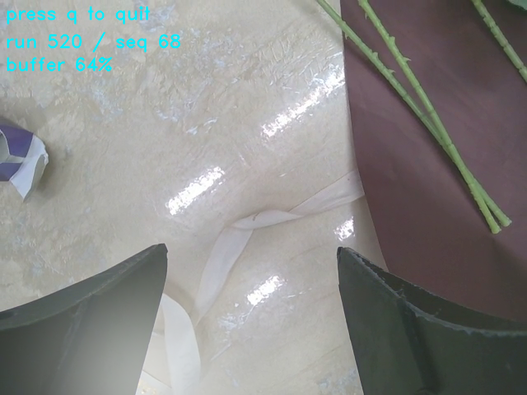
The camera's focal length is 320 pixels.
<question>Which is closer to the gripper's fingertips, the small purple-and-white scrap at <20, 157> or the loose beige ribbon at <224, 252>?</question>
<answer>The loose beige ribbon sits closer.</answer>
